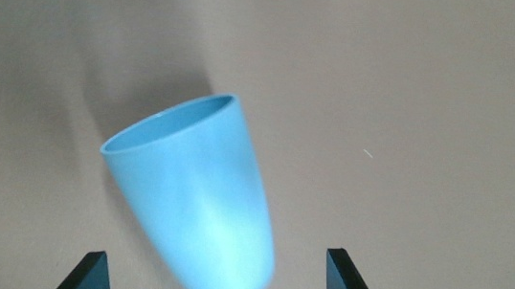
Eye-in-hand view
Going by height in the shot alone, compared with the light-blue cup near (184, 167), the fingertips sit lower.
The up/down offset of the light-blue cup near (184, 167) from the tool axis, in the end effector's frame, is 3.7 centimeters up.
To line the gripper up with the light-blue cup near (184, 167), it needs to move 1.6 centimeters left.
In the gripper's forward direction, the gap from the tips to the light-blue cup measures 1.1 centimeters.
